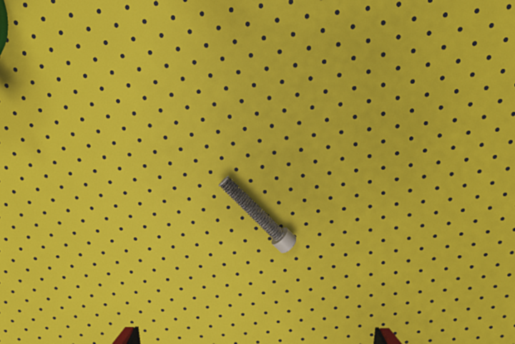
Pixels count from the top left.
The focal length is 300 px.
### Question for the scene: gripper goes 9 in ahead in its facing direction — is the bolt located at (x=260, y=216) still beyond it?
no

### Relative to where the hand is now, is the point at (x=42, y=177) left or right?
Should be left.

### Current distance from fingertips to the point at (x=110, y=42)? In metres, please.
Roughly 0.225 m.

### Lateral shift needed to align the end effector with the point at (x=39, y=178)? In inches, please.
Roughly 7.3 in left.

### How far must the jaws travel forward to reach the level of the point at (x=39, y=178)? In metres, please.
Something like 0.133 m.

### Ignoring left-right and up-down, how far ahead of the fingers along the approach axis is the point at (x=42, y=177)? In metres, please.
The point at (x=42, y=177): 0.132 m.

